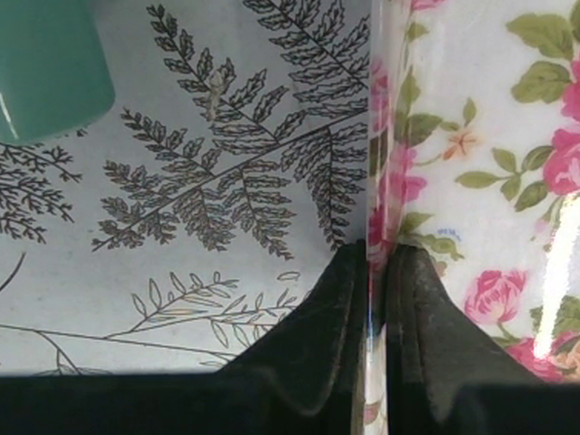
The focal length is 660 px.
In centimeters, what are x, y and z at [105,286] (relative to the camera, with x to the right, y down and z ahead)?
(-3.9, 1.5, 15.1)

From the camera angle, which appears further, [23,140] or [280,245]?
[280,245]

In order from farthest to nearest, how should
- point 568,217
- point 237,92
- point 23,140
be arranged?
point 568,217, point 237,92, point 23,140

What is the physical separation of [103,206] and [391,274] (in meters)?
0.059

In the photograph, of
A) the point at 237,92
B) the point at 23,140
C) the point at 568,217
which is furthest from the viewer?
the point at 568,217

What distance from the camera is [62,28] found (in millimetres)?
94

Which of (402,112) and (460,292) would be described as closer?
(402,112)

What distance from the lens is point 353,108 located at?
12.8 centimetres

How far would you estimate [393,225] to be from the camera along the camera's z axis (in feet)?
0.445

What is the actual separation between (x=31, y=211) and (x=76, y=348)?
4.0 cm

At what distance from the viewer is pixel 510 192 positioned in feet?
0.456

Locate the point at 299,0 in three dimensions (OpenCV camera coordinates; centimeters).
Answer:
(0.2, -3.8, 11.4)

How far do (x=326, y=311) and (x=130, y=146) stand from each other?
0.175 feet

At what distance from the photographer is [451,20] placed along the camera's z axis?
0.113 meters

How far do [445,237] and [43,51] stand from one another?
0.293ft

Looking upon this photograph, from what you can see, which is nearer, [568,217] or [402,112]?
[402,112]

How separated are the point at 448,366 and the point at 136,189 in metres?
0.079

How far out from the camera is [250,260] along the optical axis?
5.90 inches

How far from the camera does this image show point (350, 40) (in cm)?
11.9

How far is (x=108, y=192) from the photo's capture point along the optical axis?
0.136 m

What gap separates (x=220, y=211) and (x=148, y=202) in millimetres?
14

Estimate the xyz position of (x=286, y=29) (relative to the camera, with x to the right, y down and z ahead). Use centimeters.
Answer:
(0.0, -3.3, 11.7)

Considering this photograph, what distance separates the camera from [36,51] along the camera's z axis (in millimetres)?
94
